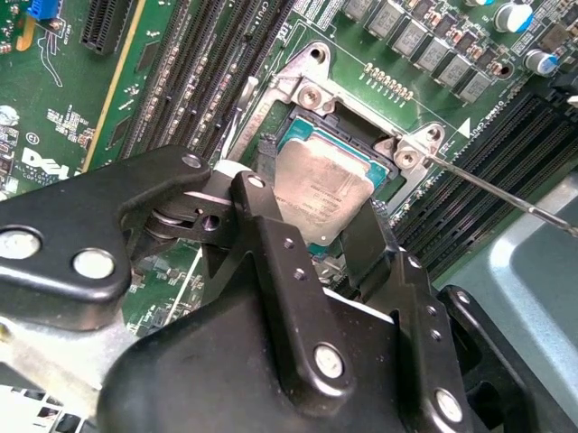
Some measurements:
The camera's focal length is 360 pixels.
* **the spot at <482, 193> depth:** 6 inches
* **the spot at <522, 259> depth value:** 6 inches
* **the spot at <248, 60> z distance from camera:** 5 inches
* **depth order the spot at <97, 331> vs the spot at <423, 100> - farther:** The spot at <423, 100>
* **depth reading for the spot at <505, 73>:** 5 inches
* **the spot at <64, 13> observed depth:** 5 inches
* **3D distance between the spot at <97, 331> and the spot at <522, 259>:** 7 inches
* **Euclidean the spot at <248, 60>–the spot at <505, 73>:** 4 inches
